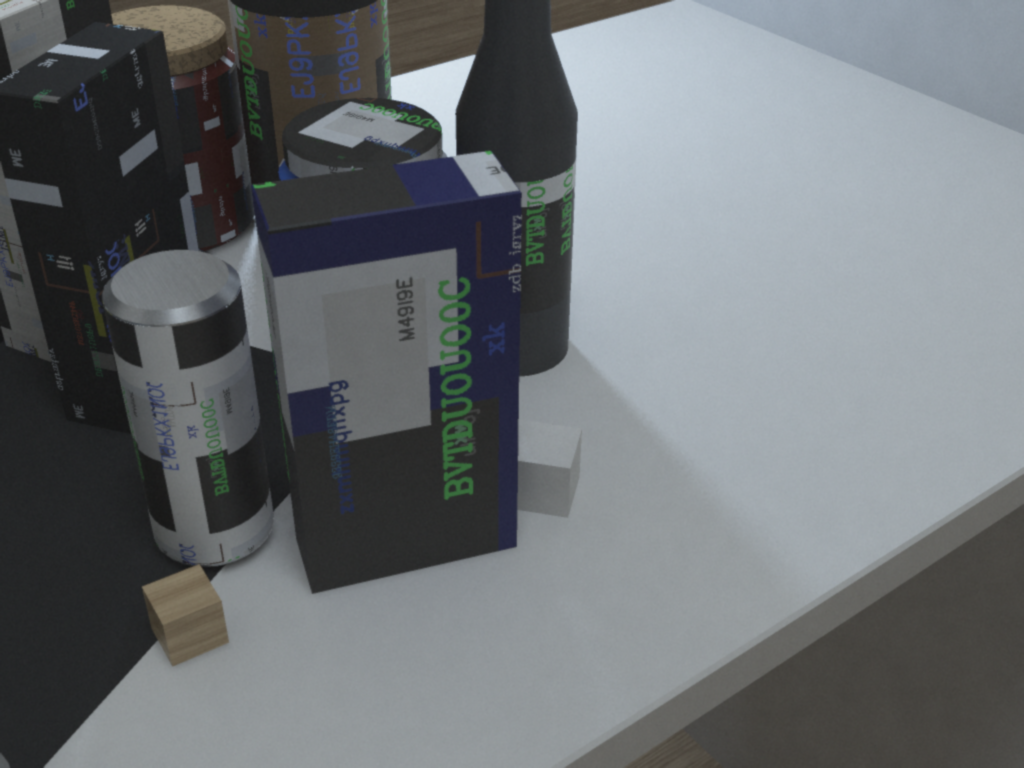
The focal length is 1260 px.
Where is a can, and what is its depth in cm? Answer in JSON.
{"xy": [191, 404], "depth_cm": 49.5}
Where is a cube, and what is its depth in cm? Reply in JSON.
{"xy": [548, 467], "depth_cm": 56.6}
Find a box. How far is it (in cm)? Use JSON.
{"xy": [92, 193], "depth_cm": 55.7}
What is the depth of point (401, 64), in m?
3.41
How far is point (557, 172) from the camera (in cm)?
60.8
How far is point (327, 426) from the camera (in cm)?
49.1
